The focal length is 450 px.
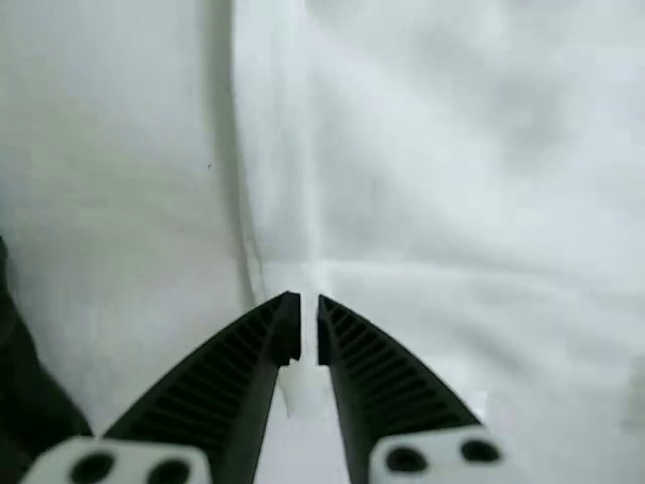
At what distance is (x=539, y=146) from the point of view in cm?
13.2

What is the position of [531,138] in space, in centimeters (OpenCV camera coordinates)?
(6.0, -3.0, 13.1)

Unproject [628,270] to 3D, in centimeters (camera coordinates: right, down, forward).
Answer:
(9.5, 0.9, 14.2)

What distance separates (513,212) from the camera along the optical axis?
5.45 inches

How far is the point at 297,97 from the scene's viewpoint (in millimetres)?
128

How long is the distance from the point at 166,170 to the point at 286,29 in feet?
0.173

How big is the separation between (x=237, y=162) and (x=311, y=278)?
0.042 m

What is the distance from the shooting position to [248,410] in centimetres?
9.3

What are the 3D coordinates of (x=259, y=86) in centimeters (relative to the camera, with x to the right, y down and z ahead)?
(-1.7, -4.4, 12.7)

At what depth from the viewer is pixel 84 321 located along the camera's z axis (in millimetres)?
150

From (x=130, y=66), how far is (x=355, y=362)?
0.100 m

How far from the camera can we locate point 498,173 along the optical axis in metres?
0.135

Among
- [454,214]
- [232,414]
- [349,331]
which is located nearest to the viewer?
[232,414]

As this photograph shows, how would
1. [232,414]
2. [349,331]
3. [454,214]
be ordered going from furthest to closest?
[454,214]
[349,331]
[232,414]

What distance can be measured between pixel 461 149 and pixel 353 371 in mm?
73

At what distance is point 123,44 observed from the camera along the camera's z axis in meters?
0.125

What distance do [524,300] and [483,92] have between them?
69mm

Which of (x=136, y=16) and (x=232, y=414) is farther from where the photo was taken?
(x=136, y=16)

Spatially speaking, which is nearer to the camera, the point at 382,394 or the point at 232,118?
the point at 382,394

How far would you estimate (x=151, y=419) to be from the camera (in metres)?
0.085

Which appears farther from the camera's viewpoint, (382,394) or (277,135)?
(277,135)

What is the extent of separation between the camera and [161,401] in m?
0.090

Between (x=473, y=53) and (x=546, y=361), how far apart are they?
0.103 metres
